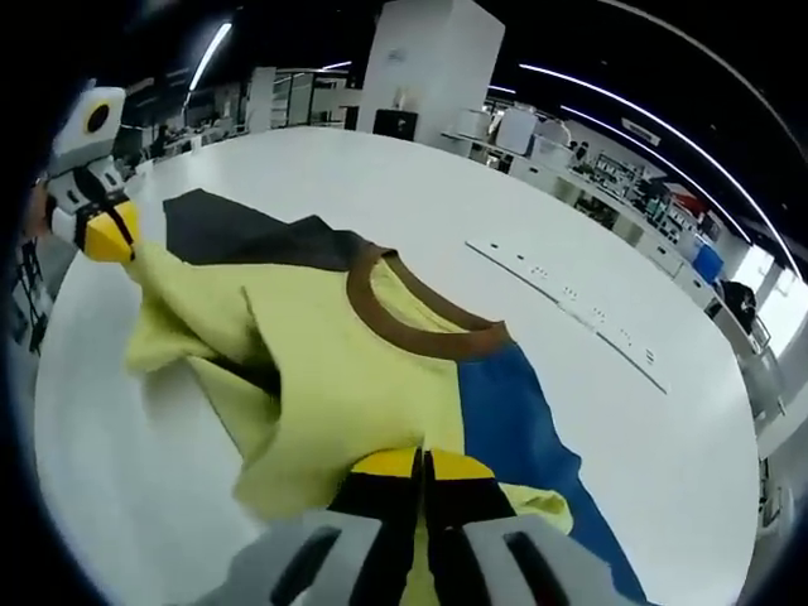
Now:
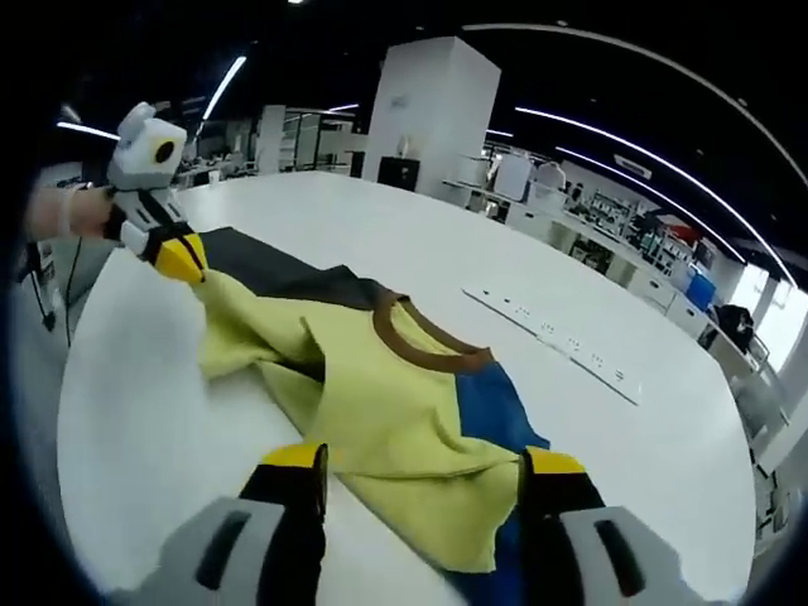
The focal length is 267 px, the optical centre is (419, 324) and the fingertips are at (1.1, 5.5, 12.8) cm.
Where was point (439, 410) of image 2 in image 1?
[434, 417]
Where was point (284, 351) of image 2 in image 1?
[215, 343]
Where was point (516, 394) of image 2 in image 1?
[540, 388]
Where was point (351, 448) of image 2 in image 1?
[306, 485]
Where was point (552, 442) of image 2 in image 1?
[582, 455]
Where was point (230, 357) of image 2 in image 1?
[154, 352]
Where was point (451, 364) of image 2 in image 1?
[452, 346]
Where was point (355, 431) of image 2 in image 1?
[316, 460]
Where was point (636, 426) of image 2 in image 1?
[667, 421]
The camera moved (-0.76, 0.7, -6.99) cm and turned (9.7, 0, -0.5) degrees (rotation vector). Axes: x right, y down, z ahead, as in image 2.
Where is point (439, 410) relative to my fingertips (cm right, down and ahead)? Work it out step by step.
Match in image 1: (434, 417)
Lens distortion: small
Corrected for the turn = (434, 417) rotated by (-9.7, 0, 0.5) degrees = (434, 472)
Shift in y = 472 - 410 = 62 px
Pixels from centre = 472 - 324 = 148 px
Depth = (focal length * move down - pixels from centre * move ahead) / shift = (267 * 0.7 - 148 * (-6.99)) / 62 = (186.9 - (-1034.52)) / 62 = 1221.42 / 62 = 19.7 cm
Right of the camera ~ 1.6 cm
Down from the camera ~ 6.7 cm
From the fingertips = (right, down, depth) - fingertips = (1.6, 6.7, 19.7) - (1.1, 5.5, 12.8) = (0.5, 1.2, 6.9) cm
If I closed now, would that point be between the fingertips? no
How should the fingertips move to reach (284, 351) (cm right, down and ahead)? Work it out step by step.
Match in image 1: (215, 343)
Lens distortion: too large to triangulate
Depth ~ 17.4 cm
Right of the camera ~ -9.7 cm
Down from the camera ~ 2.0 cm
From the fingertips = (right, down, depth) - fingertips = (-9.7, 2.0, 17.4) - (1.1, 5.5, 12.8) = (-10.8, -3.5, 4.6) cm
If I closed now, would that point be between the fingertips? no
